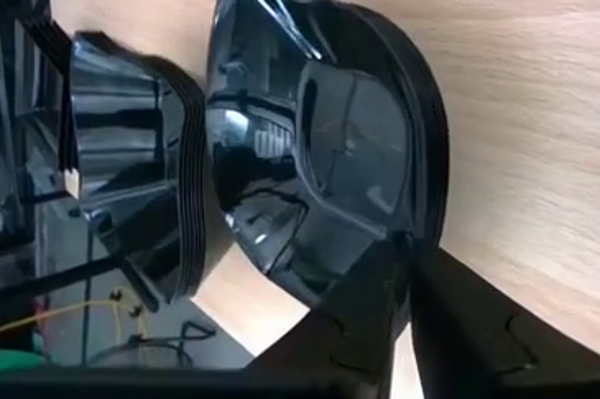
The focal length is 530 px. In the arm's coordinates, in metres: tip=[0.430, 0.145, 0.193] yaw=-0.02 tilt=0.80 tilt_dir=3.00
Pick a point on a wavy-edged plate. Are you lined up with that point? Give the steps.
Wavy-edged plate: pixel (326, 148)
Going straight down, the gripper lands at: (521, 208)
Gap right in the image ≈ -0.037 m
Gap up in the image ≈ 0.016 m
Image right, in the arm's axes = (cos(yaw), sin(yaw)) = (cos(-0.02), sin(-0.02)) = (1.000, -0.020)
Image up, in the arm's axes = (-sin(yaw), cos(yaw)) = (0.020, 1.000)
Move = gap right · image right + gap up · image up = -0.037 · (1.000, -0.020) + 0.016 · (0.020, 1.000) = (-0.037, 0.017) m
Target = tip + move = (0.430, 0.145) + (-0.037, 0.017) = (0.393, 0.162) m
Distance to move = √((-0.037)² + 0.017²) = 0.041 m
Lined up (within 0.02 m)? 0.041 ≥ 0.02, so no
